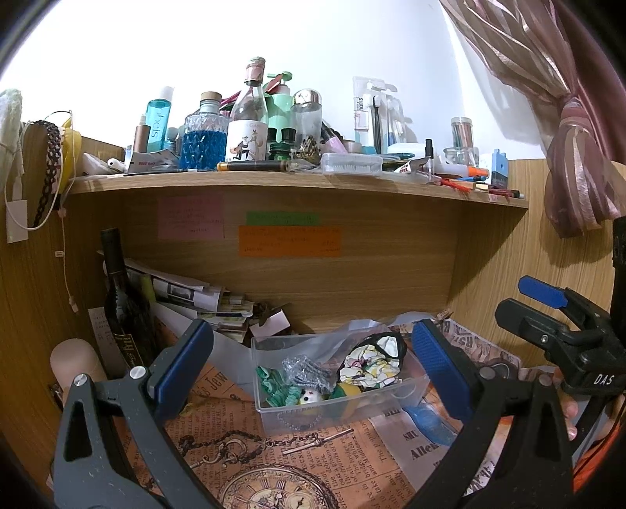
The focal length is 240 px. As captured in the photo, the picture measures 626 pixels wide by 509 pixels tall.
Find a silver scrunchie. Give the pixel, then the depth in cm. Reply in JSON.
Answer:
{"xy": [309, 368], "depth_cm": 32.0}

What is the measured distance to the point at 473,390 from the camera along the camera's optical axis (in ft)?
0.177

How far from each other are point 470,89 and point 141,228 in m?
0.879

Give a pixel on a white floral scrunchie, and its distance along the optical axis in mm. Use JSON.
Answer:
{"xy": [372, 364], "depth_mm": 315}

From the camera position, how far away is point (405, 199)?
1.605 feet

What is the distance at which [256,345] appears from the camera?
1.279 feet

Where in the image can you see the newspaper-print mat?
[313,470]

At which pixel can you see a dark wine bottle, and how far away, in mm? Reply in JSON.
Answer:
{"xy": [121, 298], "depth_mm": 228}

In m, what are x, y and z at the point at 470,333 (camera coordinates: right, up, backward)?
(0.381, -0.195, -0.467)

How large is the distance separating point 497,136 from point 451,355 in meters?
0.594

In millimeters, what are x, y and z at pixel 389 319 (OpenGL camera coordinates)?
(187, -162, -554)

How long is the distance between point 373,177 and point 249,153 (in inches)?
5.65

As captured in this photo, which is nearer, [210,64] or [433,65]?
[210,64]

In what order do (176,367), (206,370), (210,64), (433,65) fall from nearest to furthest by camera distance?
(176,367) → (206,370) → (210,64) → (433,65)

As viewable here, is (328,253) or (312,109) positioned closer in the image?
(312,109)

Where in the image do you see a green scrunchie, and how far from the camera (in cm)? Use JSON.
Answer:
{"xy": [274, 386], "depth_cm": 29.1}

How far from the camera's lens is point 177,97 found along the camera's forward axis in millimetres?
375

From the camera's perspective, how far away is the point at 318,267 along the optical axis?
0.493 meters

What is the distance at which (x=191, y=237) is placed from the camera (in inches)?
17.05

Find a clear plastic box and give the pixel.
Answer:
(274, 411)

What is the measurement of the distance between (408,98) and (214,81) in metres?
0.445

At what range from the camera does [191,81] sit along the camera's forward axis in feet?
1.219

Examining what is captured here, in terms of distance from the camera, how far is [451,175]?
0.314 m
